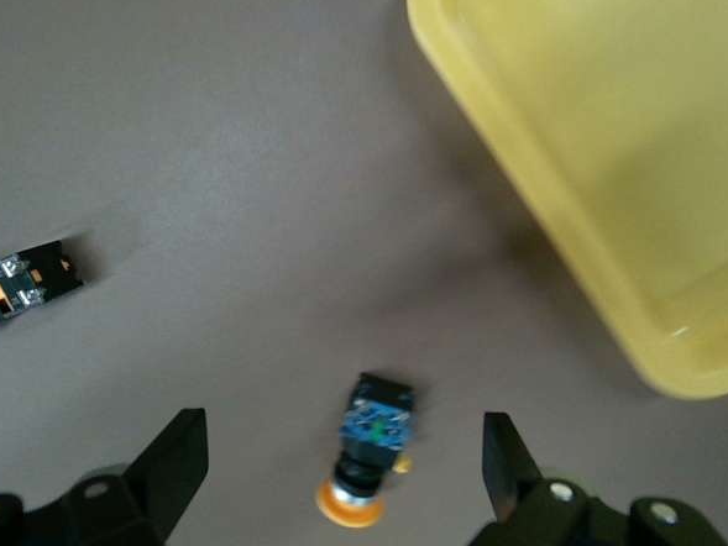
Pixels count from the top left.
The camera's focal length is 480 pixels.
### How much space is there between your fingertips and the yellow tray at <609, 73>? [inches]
8.1 in.

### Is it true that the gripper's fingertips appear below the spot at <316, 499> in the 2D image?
No.

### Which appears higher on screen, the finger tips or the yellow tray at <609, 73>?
The yellow tray at <609, 73>.

